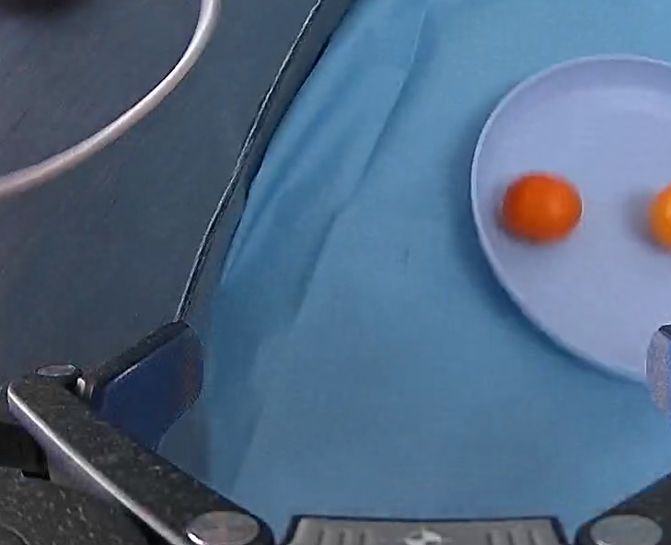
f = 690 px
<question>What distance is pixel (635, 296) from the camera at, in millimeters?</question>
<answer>306 mm</answer>
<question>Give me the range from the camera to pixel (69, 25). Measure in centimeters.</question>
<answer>21.6 cm</answer>
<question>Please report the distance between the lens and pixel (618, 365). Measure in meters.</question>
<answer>0.278 m</answer>
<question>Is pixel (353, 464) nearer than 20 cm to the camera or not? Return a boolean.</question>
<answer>false</answer>
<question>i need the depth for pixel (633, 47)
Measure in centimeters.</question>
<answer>38.1 cm</answer>
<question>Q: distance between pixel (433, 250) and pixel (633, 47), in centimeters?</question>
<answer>19.6 cm</answer>
